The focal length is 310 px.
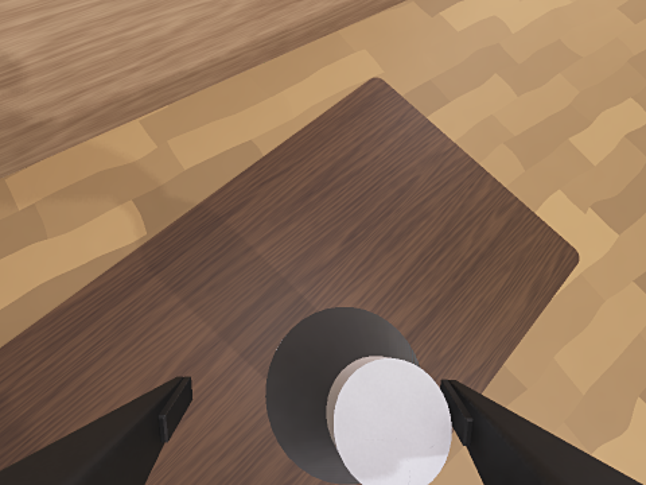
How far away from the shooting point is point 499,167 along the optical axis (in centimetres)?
34.7

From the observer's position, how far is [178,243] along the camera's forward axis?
27.6cm

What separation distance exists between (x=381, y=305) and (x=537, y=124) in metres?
0.294

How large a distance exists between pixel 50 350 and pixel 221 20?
1.725ft

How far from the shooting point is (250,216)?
292 millimetres

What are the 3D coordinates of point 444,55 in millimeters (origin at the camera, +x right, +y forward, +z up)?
(149, 388, 231)

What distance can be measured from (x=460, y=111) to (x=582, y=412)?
0.321 m

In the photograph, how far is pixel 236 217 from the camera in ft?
0.952

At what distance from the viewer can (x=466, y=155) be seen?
1.130ft

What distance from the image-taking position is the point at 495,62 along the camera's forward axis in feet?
1.297

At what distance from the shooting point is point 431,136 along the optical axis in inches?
13.64

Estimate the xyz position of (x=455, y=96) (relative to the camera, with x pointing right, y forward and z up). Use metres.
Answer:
(0.155, 0.370, 0.173)

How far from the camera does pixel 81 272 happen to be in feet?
0.851

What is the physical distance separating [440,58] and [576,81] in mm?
179

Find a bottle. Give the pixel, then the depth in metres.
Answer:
(365, 406), 0.078 metres
